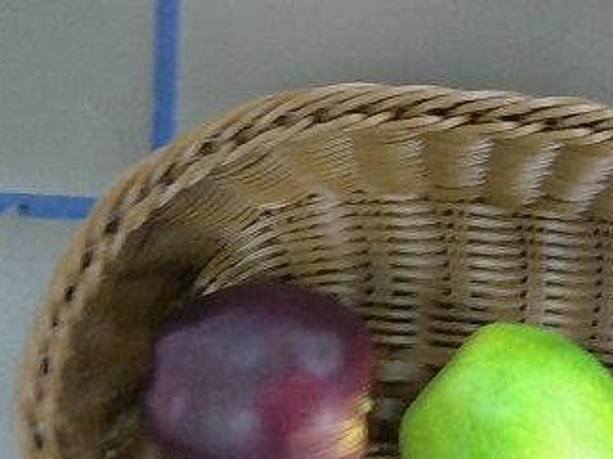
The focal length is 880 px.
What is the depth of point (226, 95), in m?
0.371
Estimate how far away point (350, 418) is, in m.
0.301
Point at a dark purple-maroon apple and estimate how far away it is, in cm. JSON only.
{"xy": [260, 367], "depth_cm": 29.7}
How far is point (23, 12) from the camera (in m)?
0.366
